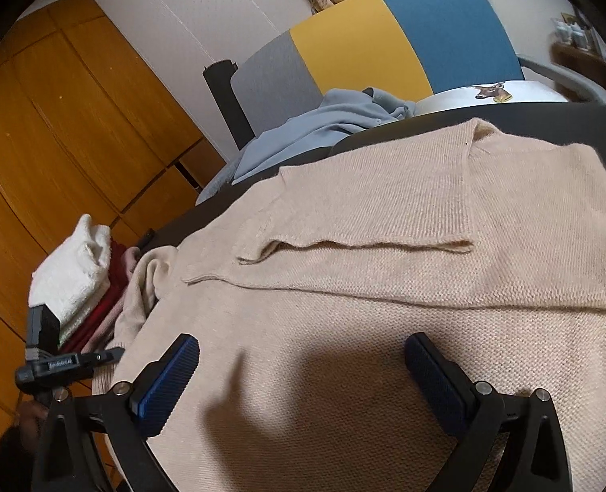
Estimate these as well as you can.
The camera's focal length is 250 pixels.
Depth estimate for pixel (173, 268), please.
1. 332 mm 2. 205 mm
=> 1
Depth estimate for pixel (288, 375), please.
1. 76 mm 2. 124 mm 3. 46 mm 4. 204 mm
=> 2
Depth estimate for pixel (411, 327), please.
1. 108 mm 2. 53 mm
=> 1
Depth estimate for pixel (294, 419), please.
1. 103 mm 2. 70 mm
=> 1
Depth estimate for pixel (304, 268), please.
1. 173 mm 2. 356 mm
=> 1
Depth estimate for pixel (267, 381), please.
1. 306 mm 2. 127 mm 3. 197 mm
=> 2
